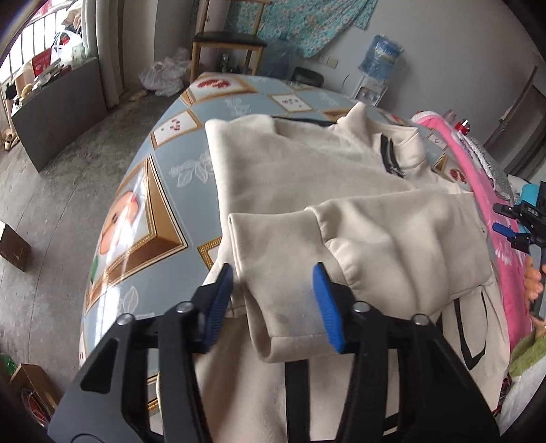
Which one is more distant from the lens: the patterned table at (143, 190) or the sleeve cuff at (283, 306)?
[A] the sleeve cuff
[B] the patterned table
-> B
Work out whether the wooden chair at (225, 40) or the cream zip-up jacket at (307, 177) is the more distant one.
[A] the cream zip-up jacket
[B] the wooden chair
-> B
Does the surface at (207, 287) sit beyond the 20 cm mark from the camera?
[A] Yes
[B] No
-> B
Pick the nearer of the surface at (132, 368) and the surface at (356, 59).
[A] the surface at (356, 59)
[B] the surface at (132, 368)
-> B
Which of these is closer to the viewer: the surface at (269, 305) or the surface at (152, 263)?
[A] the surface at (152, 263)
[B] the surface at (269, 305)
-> B
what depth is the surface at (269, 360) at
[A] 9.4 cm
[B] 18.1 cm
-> A
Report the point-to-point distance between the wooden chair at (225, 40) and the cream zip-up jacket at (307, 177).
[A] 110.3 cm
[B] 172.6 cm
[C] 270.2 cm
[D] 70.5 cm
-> A
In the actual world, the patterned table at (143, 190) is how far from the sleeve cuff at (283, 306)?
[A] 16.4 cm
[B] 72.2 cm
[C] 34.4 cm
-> A
